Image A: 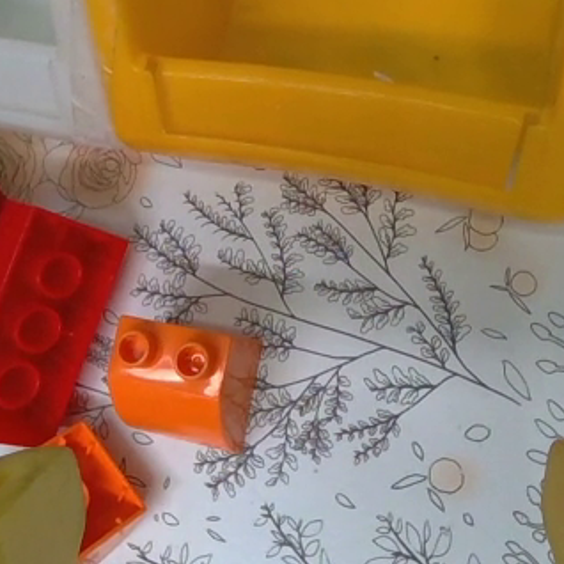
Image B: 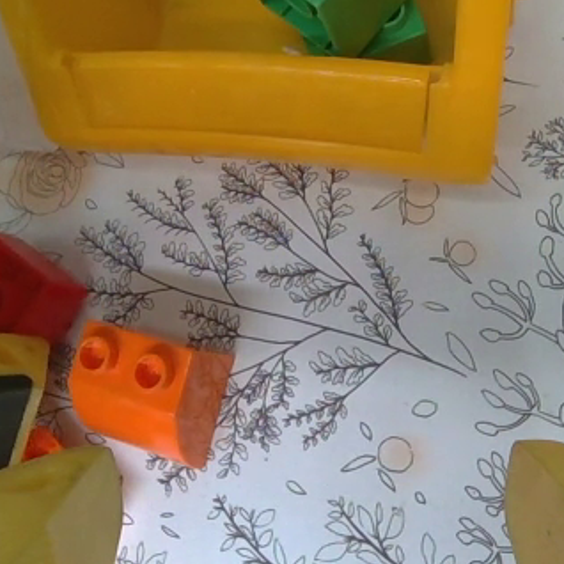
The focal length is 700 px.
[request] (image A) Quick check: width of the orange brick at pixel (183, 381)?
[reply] About 3.9 cm.
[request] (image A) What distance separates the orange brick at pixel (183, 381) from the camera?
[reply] Estimated at 17.1 cm.
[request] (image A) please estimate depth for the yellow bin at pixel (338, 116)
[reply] Somewhere near 16.6 cm.
